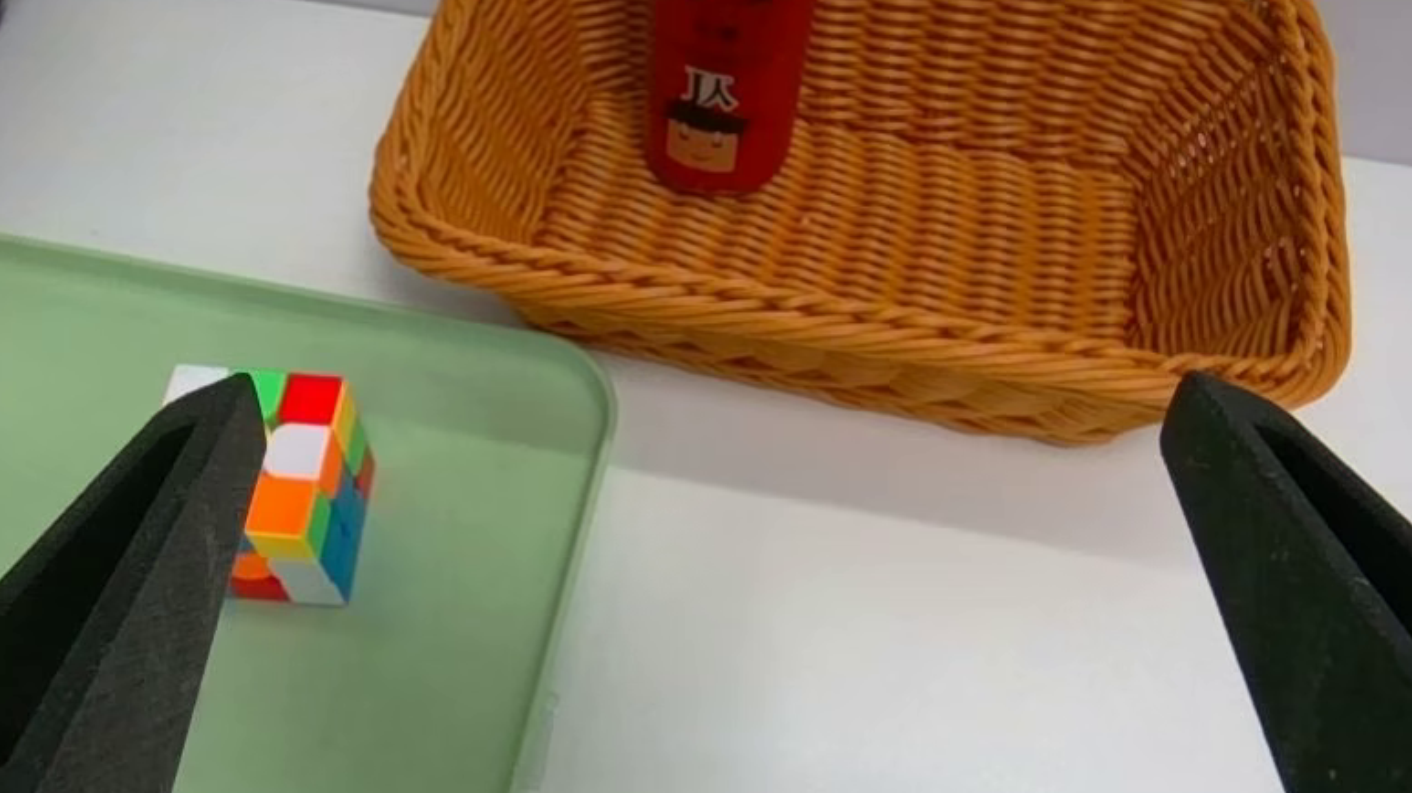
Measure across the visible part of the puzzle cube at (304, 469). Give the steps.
True size: about 7.4 cm
Endpoints: (300, 603), (308, 373)
Size in the image = sqrt((308 - 300)^2 + (603 - 373)^2) = 230 px
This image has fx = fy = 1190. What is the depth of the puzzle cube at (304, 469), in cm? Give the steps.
Distance = focal length * true size / size in the image = 1190 * 7.4 / 230 = 38.3 cm
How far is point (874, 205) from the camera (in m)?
0.46
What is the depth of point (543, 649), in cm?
38.3
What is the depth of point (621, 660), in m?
0.38
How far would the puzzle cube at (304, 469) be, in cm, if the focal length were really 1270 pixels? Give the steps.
Distance = focal length * true size / size in the image = 1270 * 7.4 / 230 = 40.9 cm
